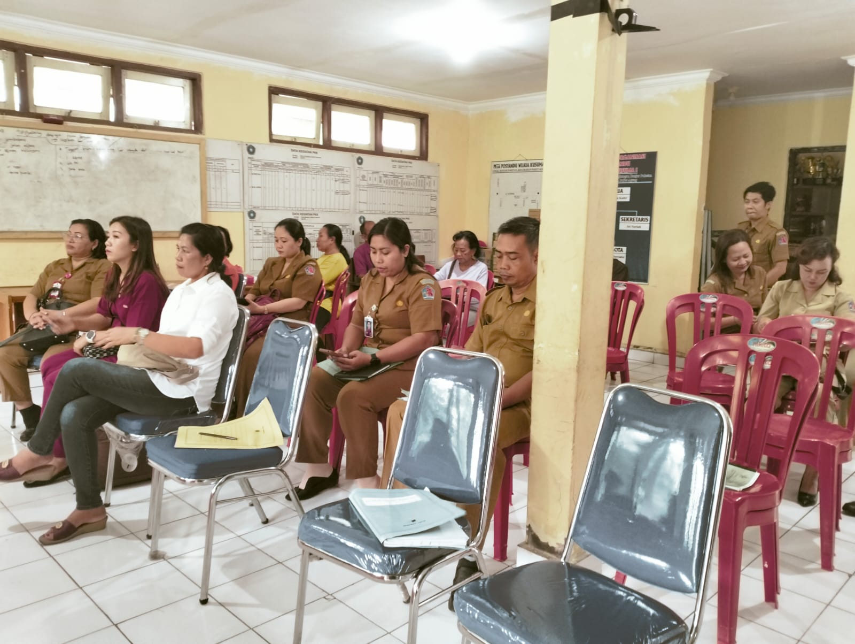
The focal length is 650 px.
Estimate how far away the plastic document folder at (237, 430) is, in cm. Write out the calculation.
Endpoints: (175, 447), (274, 413)
Real size ~ 36.4 cm
Size in pixels = sqrt((274 - 175)**2 + (447 - 413)**2) = 105 px
Depth = focal length * real size / size in pixels = 650 * 36.4 / 105 = 225.3 cm
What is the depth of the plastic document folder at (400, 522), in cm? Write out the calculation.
Endpoints: (354, 508), (465, 511)
Real size ~ 28.8 cm
Size in pixels = sqrt((465 - 354)**2 + (511 - 508)**2) = 111 px
Depth = focal length * real size / size in pixels = 650 * 28.8 / 111 = 168.6 cm
